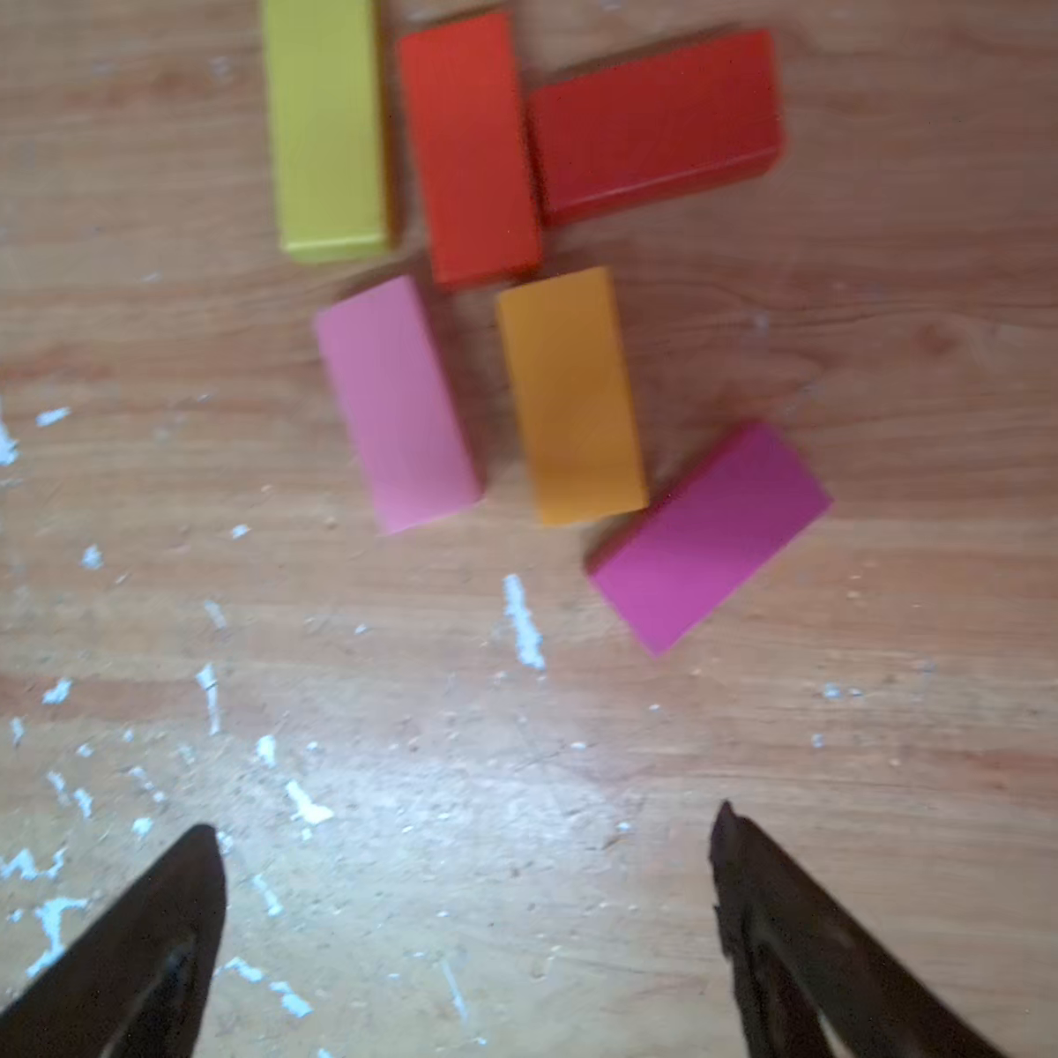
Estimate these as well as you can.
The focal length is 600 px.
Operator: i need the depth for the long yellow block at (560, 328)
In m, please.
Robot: 0.159 m
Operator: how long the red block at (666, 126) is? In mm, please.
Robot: 61 mm
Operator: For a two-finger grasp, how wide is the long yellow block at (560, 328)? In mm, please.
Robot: 30 mm
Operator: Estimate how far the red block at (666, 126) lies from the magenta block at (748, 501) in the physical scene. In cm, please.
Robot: 9.2 cm
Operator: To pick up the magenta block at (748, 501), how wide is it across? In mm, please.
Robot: 30 mm
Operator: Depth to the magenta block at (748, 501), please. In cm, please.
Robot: 15.8 cm
